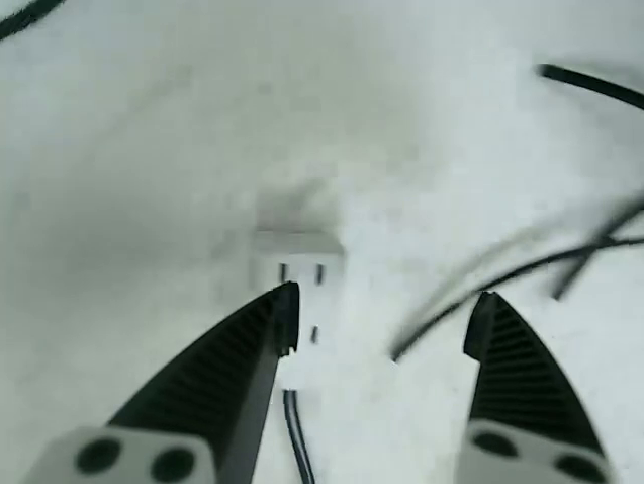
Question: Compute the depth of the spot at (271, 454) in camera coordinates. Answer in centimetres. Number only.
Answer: 18.6

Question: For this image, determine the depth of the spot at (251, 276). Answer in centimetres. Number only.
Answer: 17.3

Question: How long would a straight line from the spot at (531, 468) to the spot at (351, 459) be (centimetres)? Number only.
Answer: 13.0

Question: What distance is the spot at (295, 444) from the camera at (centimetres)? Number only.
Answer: 18.3

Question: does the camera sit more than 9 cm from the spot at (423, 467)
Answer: yes

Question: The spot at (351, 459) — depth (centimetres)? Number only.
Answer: 18.9

